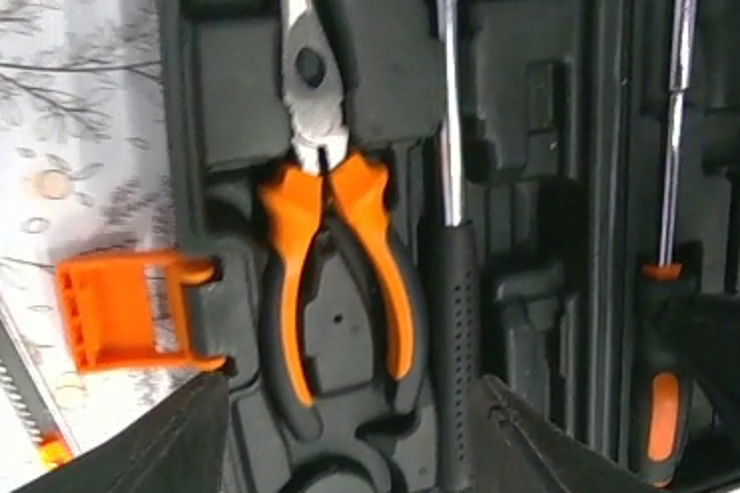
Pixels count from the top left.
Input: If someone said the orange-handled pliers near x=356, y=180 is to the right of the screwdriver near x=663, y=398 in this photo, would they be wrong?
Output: yes
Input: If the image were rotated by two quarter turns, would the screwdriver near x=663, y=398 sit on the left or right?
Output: left
